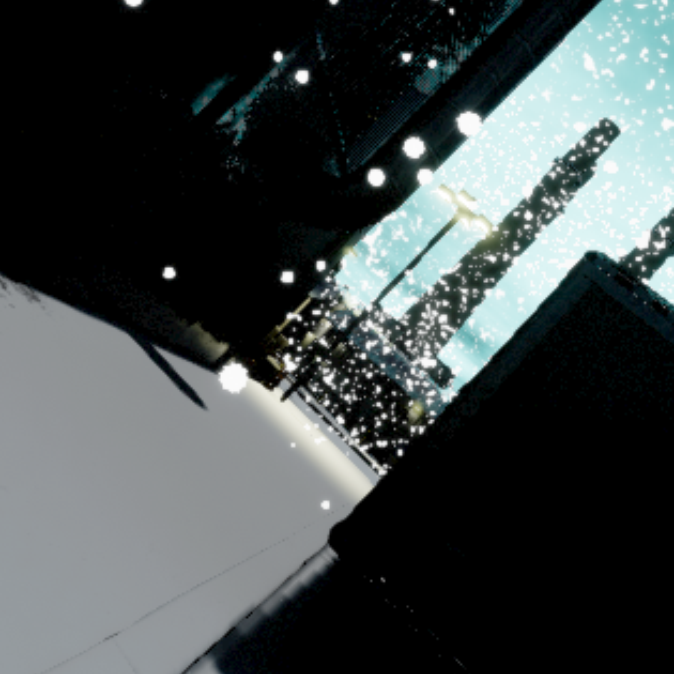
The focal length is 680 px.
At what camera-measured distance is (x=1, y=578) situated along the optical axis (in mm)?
3256

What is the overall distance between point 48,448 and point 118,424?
1.84m

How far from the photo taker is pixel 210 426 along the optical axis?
34.0 feet

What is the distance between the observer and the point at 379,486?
5.00 metres

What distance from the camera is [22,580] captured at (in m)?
3.39

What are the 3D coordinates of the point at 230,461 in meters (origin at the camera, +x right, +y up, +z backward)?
(-1.47, -1.63, -9.55)

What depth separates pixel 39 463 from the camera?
4547mm

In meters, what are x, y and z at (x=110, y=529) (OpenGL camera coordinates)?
(-1.49, -1.23, -4.64)

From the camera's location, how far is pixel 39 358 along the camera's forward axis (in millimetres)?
6289

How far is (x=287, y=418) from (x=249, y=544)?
48.2 feet

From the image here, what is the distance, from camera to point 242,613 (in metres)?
5.39

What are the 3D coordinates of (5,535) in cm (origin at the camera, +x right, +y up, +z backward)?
(-168, -98, -356)

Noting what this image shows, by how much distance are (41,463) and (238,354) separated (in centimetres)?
1190

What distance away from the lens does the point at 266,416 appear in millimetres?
17504

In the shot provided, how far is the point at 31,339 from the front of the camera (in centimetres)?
652
